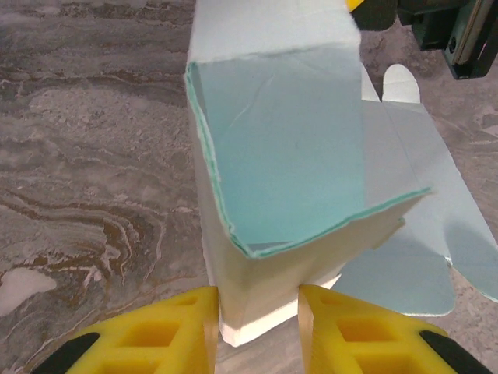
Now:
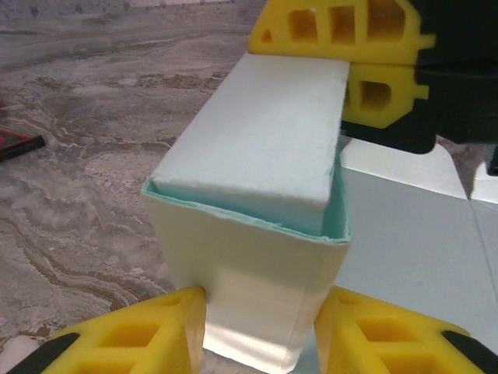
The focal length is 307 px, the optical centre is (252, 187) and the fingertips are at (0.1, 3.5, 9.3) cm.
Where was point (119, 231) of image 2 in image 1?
[90, 163]
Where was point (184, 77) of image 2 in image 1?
[114, 6]
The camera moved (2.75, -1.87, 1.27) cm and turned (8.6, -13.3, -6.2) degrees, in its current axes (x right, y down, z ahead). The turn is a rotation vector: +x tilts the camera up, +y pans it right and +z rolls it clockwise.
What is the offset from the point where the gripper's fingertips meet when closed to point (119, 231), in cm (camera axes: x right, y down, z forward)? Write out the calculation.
Match in image 1: (90, 163)
Lens distortion: small
Without the rotation = (90, 163) rotated by (-8.6, 13.3, 6.2) degrees = (174, 197)
Shift in x = 174 - 119 = 55 px
Pixels from centre = 174 - 252 = -78 px
Depth = (focal length × move right - pixels from centre × move ahead) / shift = (307 × 2.75 - (-78) × 1.27) / 55 = (844.25 - (-99.06)) / 55 = 943.31 / 55 = 17.2 cm
Right of the camera = (x - centre x) × depth / focal length = (119 - 252) × 17.2 / 307 = -7.5 cm
Down from the camera = (y - centre y) × depth / focal length = (231 - 187) × 17.2 / 307 = 2.5 cm
Offset = (right, down, depth) - fingertips = (-7.5, 2.5, 17.2) - (0.1, 3.5, 9.3) = (-7.6, -1.0, 7.9) cm
Between the fingers? no
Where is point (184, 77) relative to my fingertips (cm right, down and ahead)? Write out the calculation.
Match in image 1: (114, 6)
Lens distortion: small
Without the rotation = (114, 6) rotated by (-8.6, 13.3, 6.2) degrees = (214, 64)
Shift in x = 214 - 184 = 30 px
Pixels from centre = 214 - 252 = -38 px
Depth = (focal length × move right - pixels from centre × move ahead) / shift = (307 × 2.75 - (-38) × 1.27) / 30 = (844.25 - (-48.26)) / 30 = 892.51 / 30 = 29.8 cm
Right of the camera = (x - centre x) × depth / focal length = (184 - 252) × 29.8 / 307 = -6.6 cm
Down from the camera = (y - centre y) × depth / focal length = (77 - 187) × 29.8 / 307 = -10.7 cm
Offset = (right, down, depth) - fingertips = (-6.6, -10.7, 29.8) - (0.1, 3.5, 9.3) = (-6.7, -14.2, 20.5) cm
Between the fingers? no
